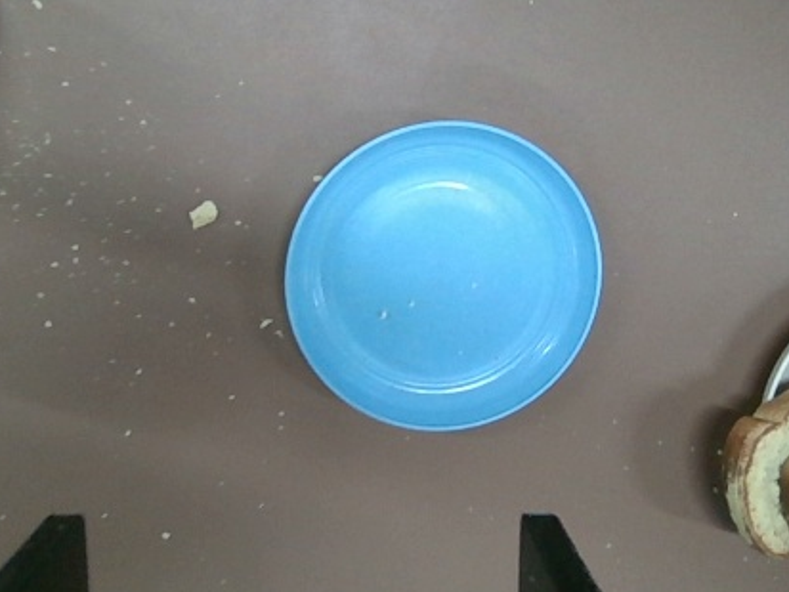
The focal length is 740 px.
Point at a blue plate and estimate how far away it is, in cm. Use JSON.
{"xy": [446, 253], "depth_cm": 47.4}
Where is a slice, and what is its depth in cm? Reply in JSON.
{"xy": [780, 428], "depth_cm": 46.6}
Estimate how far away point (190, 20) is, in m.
0.444
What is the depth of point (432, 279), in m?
0.477
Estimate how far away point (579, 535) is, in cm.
53.0
